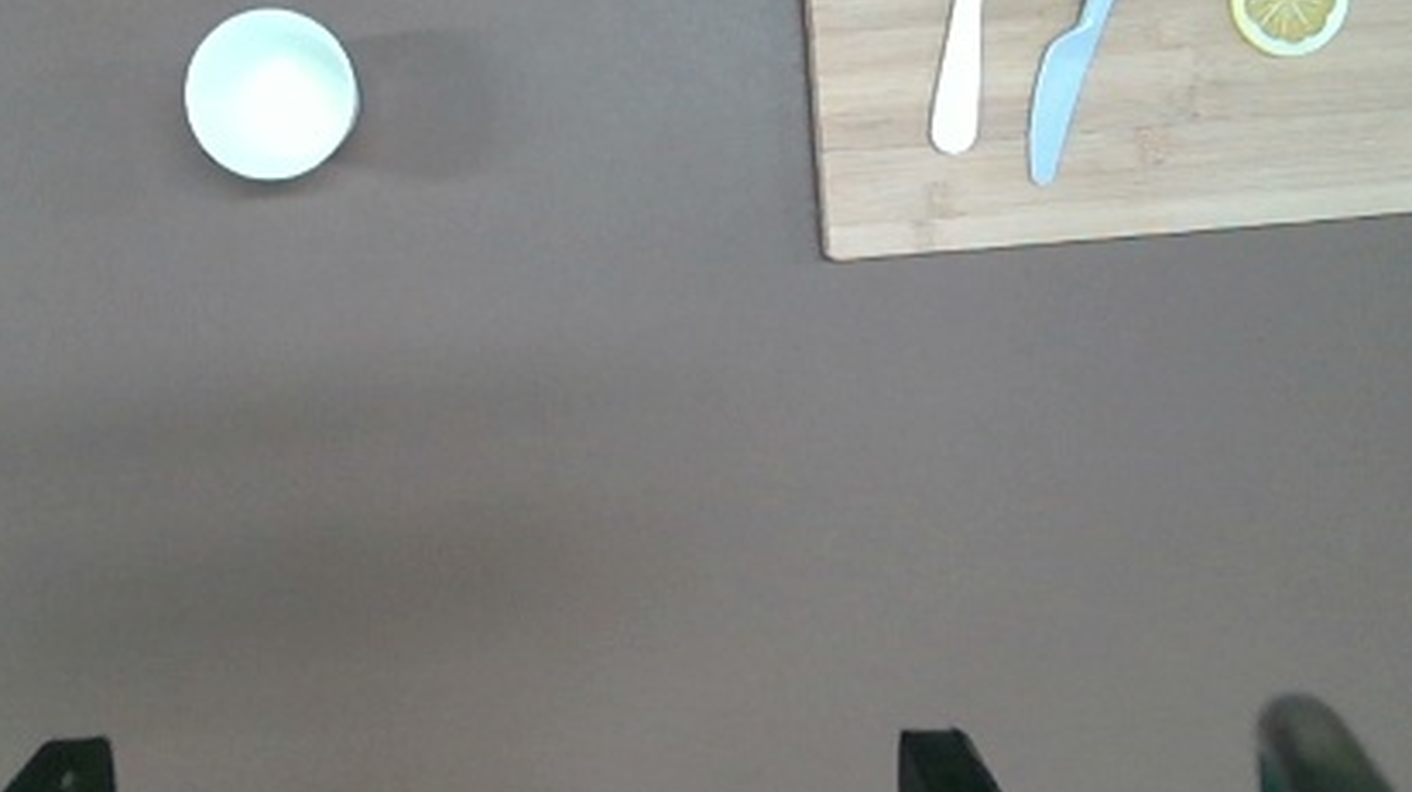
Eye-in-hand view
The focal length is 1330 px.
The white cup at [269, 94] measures 0.076 meters across.
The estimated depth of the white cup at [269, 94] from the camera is 0.605 meters.
